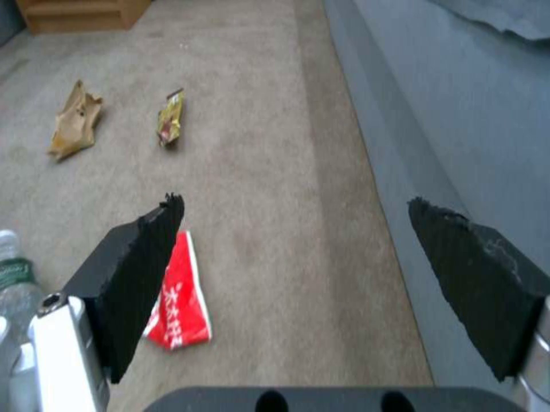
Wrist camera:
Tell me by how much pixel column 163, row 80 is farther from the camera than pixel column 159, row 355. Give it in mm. 478
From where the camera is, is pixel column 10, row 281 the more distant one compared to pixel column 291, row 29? Nope.
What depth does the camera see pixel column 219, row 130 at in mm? 689
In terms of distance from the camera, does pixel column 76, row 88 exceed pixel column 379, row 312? Yep.
